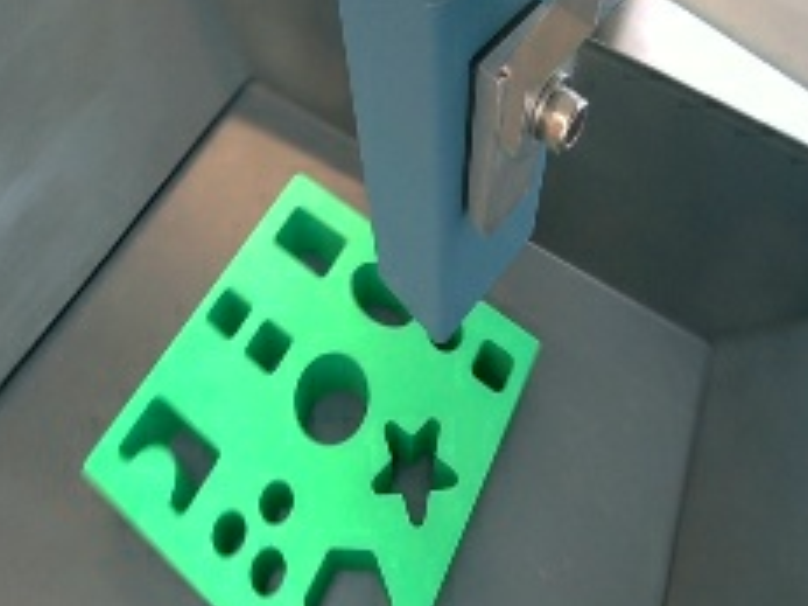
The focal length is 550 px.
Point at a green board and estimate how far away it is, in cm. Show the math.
Pixel: (302, 453)
Endpoints: (172, 340), (456, 544)
Apparent size = sqrt((456 - 172)**2 + (544 - 340)**2) = 350 px
Physical size ~ 22.9 cm
Depth = focal length * physical size / apparent size = 550 * 22.9 / 350 = 36.0 cm
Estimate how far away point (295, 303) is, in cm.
41.6
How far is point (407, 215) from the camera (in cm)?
16.0
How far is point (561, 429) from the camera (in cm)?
43.0
